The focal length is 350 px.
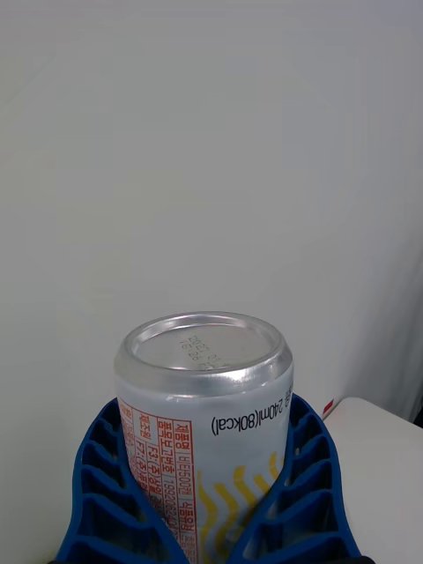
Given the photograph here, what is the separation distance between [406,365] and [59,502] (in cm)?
104.3

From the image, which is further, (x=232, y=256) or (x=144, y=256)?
(x=232, y=256)

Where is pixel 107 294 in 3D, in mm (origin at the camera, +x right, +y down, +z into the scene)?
(-83, 9, 278)

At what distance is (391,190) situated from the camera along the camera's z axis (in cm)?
61.1

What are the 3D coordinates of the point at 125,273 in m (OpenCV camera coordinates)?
(-0.070, -0.008, 0.285)

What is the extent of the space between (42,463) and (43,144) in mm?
241

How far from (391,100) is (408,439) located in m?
0.599

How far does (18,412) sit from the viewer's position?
0.822 feet

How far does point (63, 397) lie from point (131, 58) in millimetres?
256

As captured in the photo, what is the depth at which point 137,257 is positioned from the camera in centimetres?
28.8

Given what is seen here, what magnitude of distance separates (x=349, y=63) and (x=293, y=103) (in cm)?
11.5

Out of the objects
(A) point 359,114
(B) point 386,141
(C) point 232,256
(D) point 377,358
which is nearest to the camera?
(C) point 232,256

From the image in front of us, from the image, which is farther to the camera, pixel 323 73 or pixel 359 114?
pixel 359 114

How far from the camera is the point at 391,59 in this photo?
1.567 feet

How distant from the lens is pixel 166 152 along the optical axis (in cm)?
27.9

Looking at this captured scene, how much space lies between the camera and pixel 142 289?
30.0 cm

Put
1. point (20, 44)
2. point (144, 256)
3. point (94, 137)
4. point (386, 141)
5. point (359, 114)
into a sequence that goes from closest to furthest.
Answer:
point (20, 44) → point (94, 137) → point (144, 256) → point (359, 114) → point (386, 141)

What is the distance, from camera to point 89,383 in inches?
11.33

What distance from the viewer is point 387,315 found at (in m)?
0.789

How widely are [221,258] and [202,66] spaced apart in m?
0.172

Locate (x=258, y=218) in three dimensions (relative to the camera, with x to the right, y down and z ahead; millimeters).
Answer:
(53, -73, 383)

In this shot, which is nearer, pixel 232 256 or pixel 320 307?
pixel 232 256

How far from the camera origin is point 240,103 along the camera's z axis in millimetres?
316
